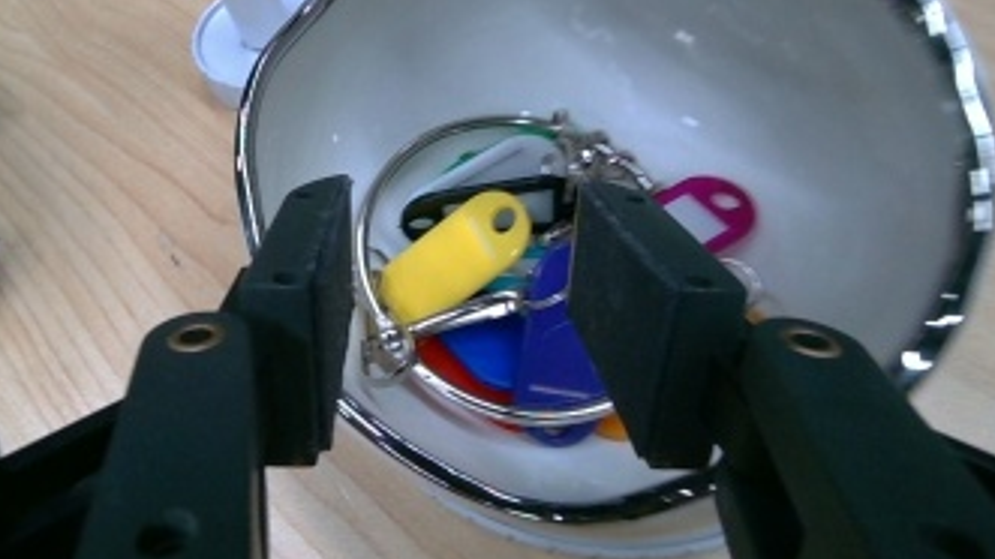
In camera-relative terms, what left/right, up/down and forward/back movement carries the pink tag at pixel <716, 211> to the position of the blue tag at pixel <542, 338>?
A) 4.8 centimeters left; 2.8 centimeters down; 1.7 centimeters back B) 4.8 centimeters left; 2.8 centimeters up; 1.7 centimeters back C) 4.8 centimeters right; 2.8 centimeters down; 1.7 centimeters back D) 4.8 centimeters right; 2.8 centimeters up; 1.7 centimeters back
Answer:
A) 4.8 centimeters left; 2.8 centimeters down; 1.7 centimeters back
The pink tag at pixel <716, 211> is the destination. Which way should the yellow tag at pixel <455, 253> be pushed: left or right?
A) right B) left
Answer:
A) right
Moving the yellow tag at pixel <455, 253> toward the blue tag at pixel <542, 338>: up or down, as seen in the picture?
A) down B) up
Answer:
A) down
